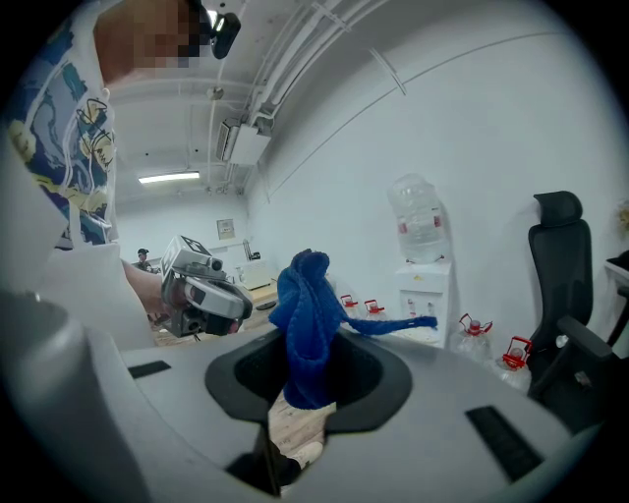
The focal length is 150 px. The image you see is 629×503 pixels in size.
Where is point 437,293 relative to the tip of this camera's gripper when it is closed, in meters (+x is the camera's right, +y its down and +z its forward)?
(0.654, 0.179, 0.531)

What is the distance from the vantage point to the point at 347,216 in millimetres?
1401

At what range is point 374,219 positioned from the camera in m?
1.183

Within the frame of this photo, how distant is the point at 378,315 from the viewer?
1.109 m

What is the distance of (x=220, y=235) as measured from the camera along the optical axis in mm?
3506

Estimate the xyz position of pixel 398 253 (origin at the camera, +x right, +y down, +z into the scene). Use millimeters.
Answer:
(648, 35, 1067)

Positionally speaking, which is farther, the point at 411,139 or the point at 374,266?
the point at 374,266

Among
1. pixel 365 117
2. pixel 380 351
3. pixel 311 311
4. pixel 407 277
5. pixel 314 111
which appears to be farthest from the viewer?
pixel 314 111

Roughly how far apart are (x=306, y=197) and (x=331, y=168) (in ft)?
1.742

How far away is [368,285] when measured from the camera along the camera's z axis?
4.367 feet

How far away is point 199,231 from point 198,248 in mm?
3988

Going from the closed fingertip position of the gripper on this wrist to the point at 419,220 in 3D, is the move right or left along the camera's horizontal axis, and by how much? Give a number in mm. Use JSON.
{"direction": "right", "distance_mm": 575}

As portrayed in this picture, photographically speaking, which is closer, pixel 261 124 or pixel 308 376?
pixel 308 376

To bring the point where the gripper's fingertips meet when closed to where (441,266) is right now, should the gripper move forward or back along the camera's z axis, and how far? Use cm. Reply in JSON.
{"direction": "forward", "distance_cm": 56.3}

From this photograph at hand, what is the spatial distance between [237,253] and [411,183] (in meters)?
4.028

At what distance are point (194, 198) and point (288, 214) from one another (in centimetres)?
292.5

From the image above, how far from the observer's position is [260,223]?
3241 millimetres

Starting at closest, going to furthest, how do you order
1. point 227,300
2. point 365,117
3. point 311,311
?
point 311,311 < point 227,300 < point 365,117

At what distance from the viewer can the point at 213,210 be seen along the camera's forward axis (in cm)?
342.6

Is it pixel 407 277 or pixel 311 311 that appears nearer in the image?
pixel 311 311

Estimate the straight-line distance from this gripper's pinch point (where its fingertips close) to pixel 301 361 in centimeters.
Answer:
3.3

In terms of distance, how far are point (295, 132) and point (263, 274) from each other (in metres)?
1.982

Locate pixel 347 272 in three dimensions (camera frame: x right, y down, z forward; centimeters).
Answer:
(33.4, 24.1, 150.7)

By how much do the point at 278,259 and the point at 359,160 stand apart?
2156 mm

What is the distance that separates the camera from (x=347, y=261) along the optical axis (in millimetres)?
1491

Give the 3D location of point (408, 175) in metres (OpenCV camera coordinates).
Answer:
(0.542, -0.432, 0.730)

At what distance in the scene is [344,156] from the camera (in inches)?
51.05
